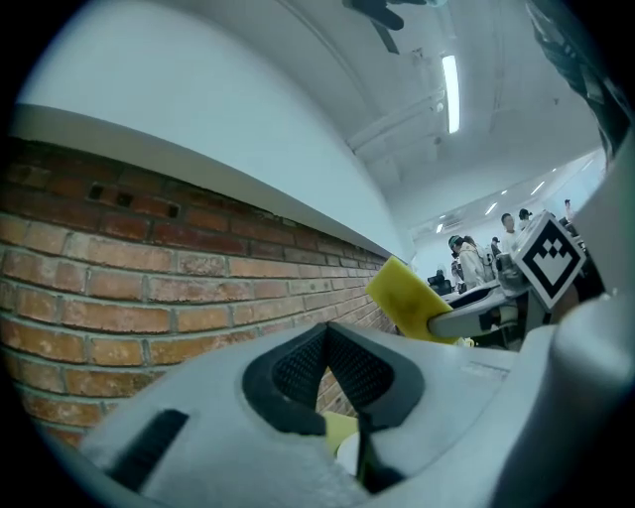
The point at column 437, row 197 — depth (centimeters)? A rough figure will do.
235

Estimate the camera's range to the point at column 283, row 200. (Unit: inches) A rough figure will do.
16

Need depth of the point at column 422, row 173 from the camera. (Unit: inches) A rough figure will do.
98

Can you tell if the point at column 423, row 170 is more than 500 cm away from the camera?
no

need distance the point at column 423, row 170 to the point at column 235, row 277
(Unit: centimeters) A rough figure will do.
359

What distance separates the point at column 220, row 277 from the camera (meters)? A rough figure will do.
0.31

